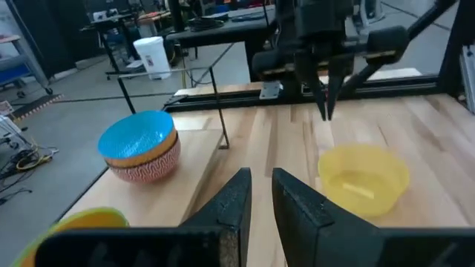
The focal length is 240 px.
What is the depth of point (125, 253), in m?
0.036
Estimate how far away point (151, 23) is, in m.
4.008
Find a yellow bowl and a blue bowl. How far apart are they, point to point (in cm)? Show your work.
Yellow bowl: pixel (364, 173), depth ≈ 38.8 cm
Blue bowl: pixel (142, 130), depth ≈ 38.9 cm
Offset across the image ≈ 36.5 cm
Depth offset = 38.9 − 38.8 = 0.1 cm
Straight-line distance = √(offset across the image² + depth offset²) = √(36.5² + 0.1²) = 36.5 cm
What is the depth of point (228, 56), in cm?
369.9
